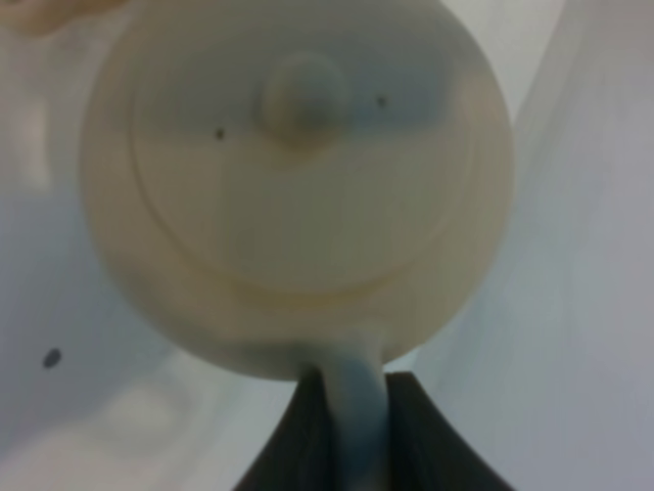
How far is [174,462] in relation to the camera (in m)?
0.270

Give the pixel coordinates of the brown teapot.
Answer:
(296,183)

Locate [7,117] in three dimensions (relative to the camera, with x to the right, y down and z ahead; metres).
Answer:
(-0.085, -0.034, 0.167)

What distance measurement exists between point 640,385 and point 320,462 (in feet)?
1.289

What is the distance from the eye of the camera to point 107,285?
211 millimetres

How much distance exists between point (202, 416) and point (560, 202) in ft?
0.930

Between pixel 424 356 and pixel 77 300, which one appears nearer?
pixel 77 300

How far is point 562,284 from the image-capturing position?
0.429 metres

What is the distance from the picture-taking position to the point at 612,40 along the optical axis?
0.419m

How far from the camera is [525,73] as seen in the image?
1.331ft

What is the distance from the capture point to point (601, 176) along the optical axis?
1.375ft

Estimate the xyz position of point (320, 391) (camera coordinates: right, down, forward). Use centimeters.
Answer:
(-0.2, 2.5, 10.7)

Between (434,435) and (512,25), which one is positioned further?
(512,25)

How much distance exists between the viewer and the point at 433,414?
9.8 centimetres

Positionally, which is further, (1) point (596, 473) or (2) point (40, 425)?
(1) point (596, 473)

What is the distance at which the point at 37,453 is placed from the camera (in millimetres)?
212

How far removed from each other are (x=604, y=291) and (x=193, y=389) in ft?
0.950

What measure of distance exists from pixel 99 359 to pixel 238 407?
3.48 inches
